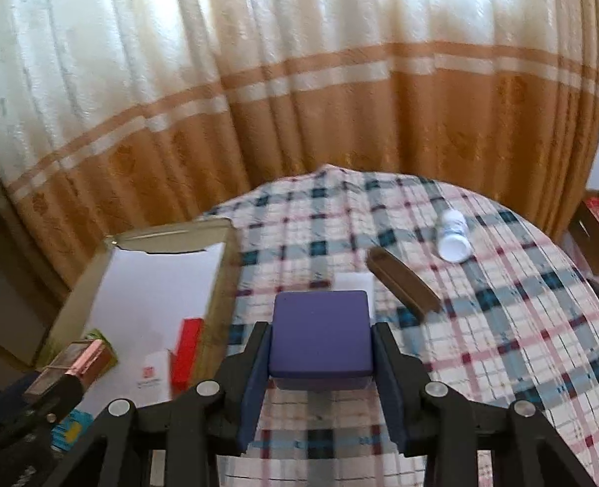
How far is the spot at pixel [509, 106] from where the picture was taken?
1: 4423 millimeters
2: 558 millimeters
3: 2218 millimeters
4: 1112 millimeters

2

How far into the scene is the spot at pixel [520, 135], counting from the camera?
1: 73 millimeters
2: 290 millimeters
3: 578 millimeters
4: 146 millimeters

3

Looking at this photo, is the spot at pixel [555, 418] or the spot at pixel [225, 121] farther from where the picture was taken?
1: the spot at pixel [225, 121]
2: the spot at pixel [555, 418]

1

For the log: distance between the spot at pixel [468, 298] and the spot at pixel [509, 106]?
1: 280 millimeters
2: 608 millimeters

2

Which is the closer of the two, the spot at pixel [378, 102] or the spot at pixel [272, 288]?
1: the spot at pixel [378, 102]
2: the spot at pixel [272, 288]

2

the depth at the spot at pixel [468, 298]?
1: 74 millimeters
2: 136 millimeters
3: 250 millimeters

3

